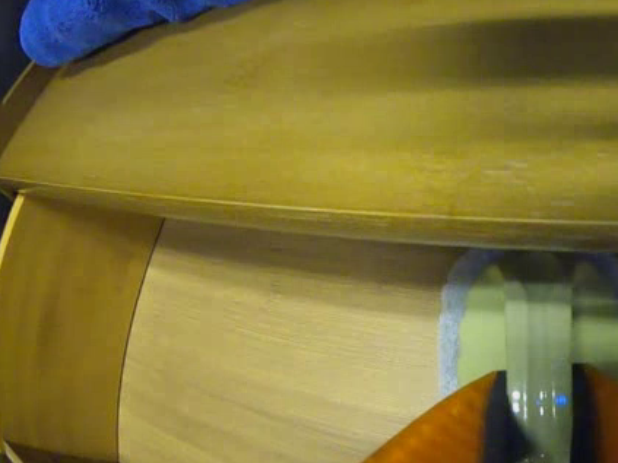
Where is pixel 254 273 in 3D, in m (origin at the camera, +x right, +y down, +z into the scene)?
(-0.031, 0.026, 0.264)

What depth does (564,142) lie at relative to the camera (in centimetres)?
7.8

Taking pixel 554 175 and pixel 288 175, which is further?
pixel 288 175

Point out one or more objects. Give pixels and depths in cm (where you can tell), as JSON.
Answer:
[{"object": "drawer handle", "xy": [539, 332]}, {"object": "countertop", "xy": [614, 83], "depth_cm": 7.8}]

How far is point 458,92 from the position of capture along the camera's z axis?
0.317 feet

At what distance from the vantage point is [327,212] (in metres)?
0.098

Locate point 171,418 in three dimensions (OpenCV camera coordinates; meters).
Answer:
(-0.096, 0.122, 0.259)

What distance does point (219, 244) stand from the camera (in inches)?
11.35

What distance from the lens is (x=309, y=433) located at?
211 mm

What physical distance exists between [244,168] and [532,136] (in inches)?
2.69

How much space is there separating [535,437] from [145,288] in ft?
0.862

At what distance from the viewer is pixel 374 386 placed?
200 millimetres

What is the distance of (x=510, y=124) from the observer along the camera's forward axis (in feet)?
0.283

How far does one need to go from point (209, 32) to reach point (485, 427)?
0.176 metres

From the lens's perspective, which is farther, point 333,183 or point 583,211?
point 333,183

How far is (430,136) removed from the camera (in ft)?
0.310

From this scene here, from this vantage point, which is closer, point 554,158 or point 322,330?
point 554,158

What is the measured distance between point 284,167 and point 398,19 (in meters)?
0.059
